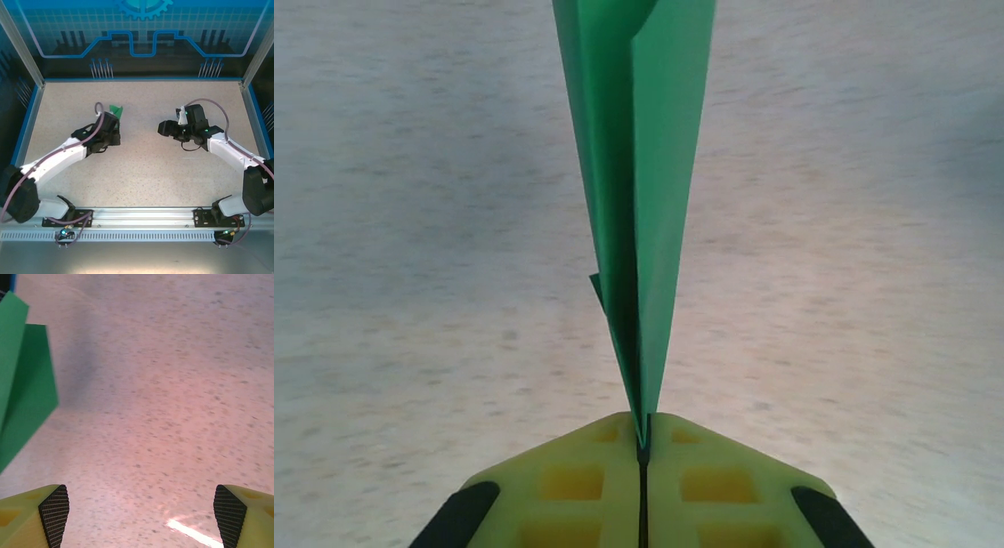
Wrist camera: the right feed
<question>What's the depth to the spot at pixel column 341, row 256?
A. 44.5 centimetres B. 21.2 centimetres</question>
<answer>B</answer>
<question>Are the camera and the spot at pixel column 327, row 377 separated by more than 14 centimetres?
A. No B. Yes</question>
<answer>B</answer>
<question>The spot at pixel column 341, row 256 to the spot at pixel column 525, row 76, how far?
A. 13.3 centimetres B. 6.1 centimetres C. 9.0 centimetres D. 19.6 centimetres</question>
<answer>A</answer>
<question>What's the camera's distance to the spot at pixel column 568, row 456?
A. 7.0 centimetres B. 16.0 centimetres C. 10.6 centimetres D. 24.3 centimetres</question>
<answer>A</answer>
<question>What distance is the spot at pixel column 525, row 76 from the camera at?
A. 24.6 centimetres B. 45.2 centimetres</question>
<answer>A</answer>
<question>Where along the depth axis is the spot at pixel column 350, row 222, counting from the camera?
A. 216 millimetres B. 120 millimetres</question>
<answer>A</answer>
